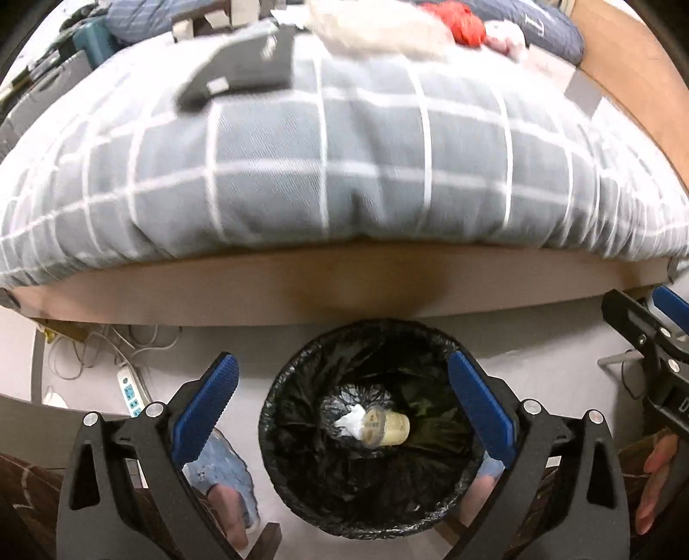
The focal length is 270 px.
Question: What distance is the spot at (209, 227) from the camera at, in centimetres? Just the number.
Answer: 10.7

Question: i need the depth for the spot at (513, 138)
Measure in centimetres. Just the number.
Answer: 10.0

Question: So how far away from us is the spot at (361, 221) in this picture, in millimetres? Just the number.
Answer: 121

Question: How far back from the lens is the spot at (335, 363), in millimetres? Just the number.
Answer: 365

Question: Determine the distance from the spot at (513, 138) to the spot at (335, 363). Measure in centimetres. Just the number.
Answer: 33.9

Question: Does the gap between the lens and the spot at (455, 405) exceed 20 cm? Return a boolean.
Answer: True

